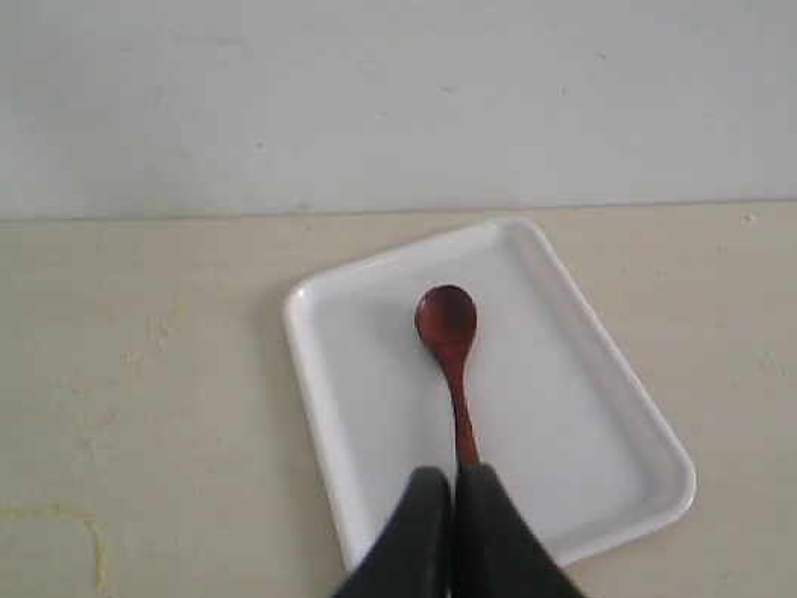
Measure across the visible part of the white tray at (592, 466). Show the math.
Actual span ≈ 20.3 cm
Edges: (317, 447), (628, 366)
Span in the image = √((628 − 317)² + (447 − 366)²) = 321 px
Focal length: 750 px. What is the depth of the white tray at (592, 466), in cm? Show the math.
Distance from the camera = focal length × actual span / span in the image = 750 × 20.3 / 321 = 47.4 cm
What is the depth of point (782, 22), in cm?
46.0
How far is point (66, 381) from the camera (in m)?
0.537
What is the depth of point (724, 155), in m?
0.541
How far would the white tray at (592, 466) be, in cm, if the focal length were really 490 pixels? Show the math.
Distance from the camera = focal length × actual span / span in the image = 490 × 20.3 / 321 = 31.0 cm
